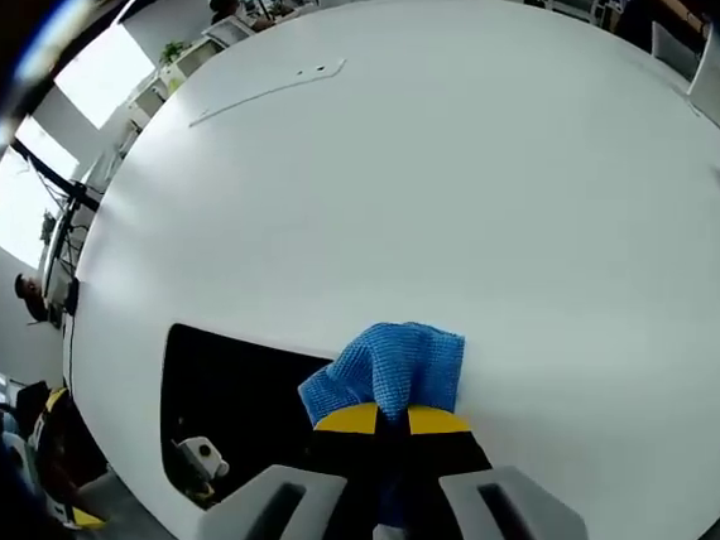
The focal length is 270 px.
Q1. Distance from camera to the spot at x=240, y=258: does it exceed 9 centimeters?
A1. Yes

Q2. Between the spot at x=240, y=258 and the spot at x=440, y=189, how far is it? Round it.
A2. 16 centimeters

Q3. how much deeper in the frame is the spot at x=432, y=62 than the spot at x=212, y=300
Round it.
A3. 6 centimeters

Q4. Say the depth of the spot at x=219, y=133. Round it.
A4. 30 centimeters

Q5. Find the distance between the spot at x=579, y=150 and the camera. Round it.
A5. 16 centimeters

Q6. Please report the distance between the lens and the spot at x=440, y=189. Round it.
A6. 17 centimeters

Q7. Please compute the straight-line distance between the spot at x=432, y=62 and the spot at x=219, y=133. Round it.
A7. 30 centimeters

Q8. Give me the range from the camera to the spot at x=500, y=328. Round it.
A8. 13 centimeters

